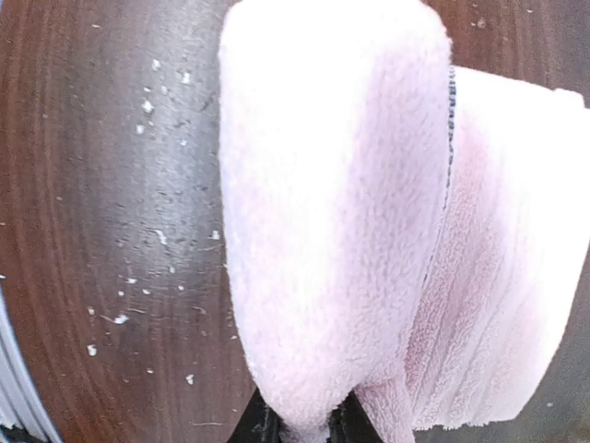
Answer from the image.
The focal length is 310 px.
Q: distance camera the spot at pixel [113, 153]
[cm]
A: 9.9
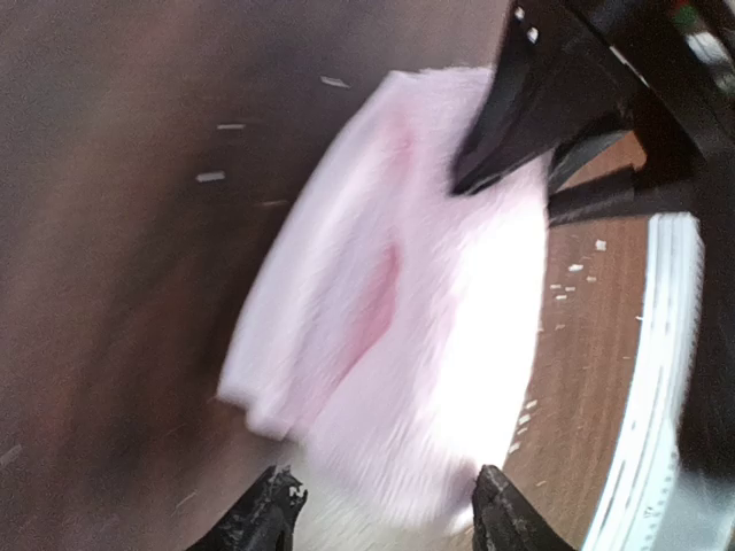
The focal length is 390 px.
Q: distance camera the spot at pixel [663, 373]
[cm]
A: 24.1
